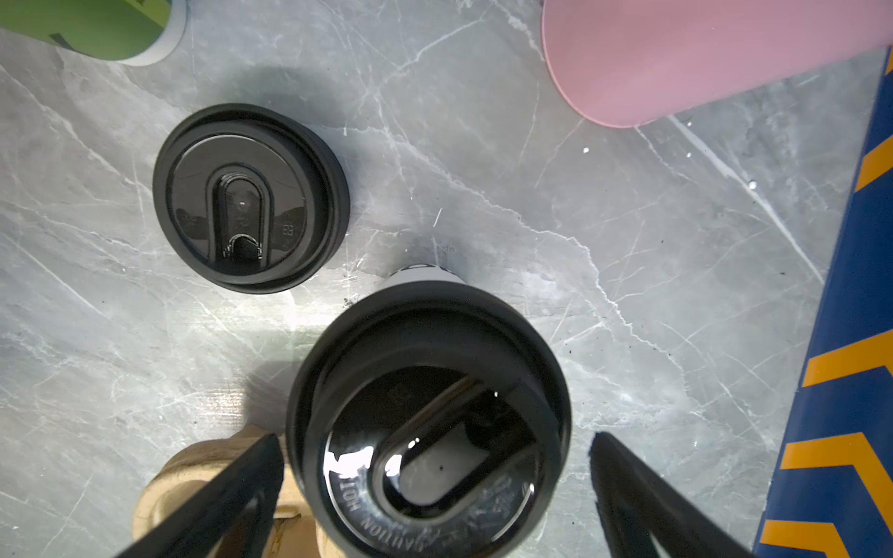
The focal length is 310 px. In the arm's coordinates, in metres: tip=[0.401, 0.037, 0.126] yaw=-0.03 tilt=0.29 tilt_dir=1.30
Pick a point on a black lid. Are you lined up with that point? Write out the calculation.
Black lid: at (249, 182)
Spot straight below the gripper: (438, 450)
Gap right in the picture: about -0.085 m
Gap up in the picture: about 0.078 m
Picture right, in the arm's axes = (cos(yaw), sin(yaw)) = (cos(-0.03), sin(-0.03)) = (1.000, -0.030)
Picture up, in the arm's axes = (-sin(yaw), cos(yaw)) = (0.030, 1.000)
Move = gap right * picture right + gap up * picture up = -0.085 * (1.000, -0.030) + 0.078 * (0.030, 1.000) = (-0.083, 0.081) m
New position = tip + move = (0.401, 0.037) + (-0.083, 0.081) = (0.318, 0.118) m
Distance to move = sqrt((-0.083)^2 + 0.081^2) = 0.116 m
Lined up (within 0.02 m)? 0.116 >= 0.02, so no
